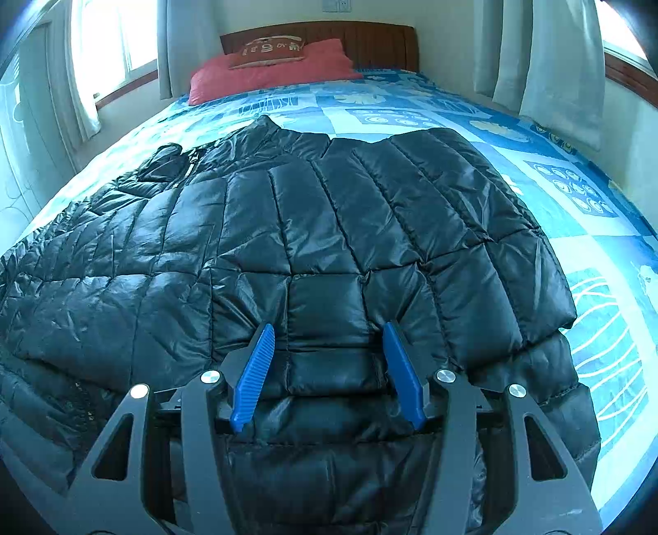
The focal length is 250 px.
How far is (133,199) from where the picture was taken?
0.20 m

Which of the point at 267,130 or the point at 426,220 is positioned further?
the point at 267,130

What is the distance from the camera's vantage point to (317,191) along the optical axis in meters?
0.17

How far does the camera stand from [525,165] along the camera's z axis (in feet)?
0.84

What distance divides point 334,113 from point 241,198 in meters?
0.31

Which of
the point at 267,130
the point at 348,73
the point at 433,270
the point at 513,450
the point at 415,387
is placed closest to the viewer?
the point at 513,450

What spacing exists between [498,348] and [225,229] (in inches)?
6.72

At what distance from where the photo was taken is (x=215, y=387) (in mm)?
66

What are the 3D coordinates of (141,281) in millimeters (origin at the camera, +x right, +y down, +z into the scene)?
(-122, 9, 132)

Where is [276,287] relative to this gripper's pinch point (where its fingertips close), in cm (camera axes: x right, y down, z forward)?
(-2.9, -2.6, 0.1)

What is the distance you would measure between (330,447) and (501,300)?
0.10 m

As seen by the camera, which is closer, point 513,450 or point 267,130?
point 513,450

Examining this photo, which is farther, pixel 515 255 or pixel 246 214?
pixel 246 214

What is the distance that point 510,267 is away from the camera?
110 mm

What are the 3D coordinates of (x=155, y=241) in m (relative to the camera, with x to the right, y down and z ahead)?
(-0.126, -0.019, 0.153)

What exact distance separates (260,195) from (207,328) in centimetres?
10.1

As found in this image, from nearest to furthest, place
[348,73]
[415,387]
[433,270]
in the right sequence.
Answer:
[415,387] → [433,270] → [348,73]

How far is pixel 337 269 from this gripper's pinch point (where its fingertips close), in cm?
3.5

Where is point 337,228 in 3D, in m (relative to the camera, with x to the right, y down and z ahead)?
(0.004, -0.023, 0.148)

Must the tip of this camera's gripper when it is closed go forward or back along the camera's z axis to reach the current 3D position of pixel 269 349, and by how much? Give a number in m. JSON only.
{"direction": "back", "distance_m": 0.025}

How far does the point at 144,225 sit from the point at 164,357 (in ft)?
0.39

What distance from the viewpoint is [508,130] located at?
37.5 centimetres

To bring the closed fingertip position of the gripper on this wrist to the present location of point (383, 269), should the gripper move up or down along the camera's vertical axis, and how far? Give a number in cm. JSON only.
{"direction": "up", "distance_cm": 3.5}

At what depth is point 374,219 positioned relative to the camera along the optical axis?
147 mm

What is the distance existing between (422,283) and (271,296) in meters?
0.08

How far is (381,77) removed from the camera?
0.90 metres

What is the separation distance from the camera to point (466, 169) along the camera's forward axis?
0.15 meters
